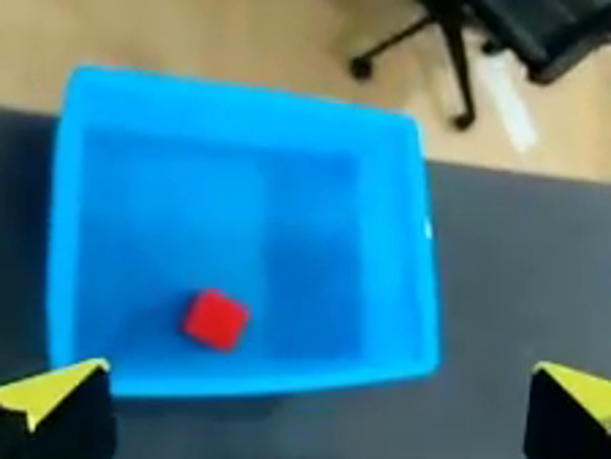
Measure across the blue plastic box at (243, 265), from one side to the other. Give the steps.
Real size ≈ 17.1 cm
Edge pixels: (243, 88), (243, 395)
Apparent size = 395 - 88 = 307 px
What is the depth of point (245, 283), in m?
0.369
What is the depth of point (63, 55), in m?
1.066
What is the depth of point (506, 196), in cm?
51.7
